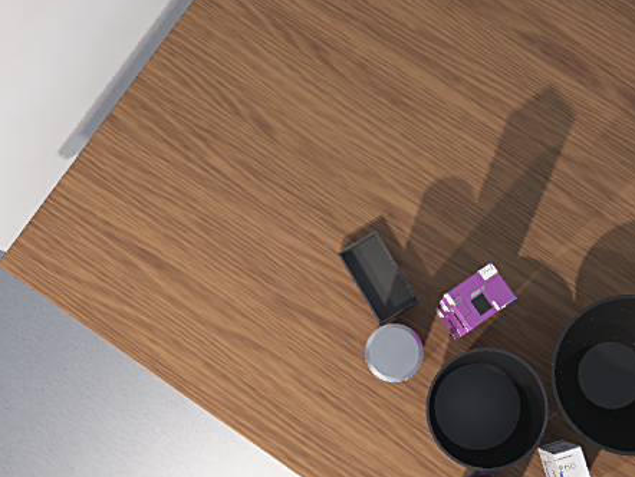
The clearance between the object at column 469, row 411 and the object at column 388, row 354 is 18 millimeters.
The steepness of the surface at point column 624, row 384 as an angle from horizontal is 0°.
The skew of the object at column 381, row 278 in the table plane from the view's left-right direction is 60°.
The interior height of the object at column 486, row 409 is 80 millimeters.
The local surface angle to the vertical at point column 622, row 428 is 30°.
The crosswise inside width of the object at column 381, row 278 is 44 millimeters.
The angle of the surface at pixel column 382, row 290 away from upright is 90°.
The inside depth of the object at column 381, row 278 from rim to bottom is 15 millimeters.
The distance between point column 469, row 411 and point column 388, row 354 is 165 millimeters.
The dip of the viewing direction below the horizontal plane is 78°.
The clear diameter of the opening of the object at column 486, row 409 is 112 millimeters.
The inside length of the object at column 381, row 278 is 85 millimeters.
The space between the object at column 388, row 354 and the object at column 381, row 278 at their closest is 10 millimeters.
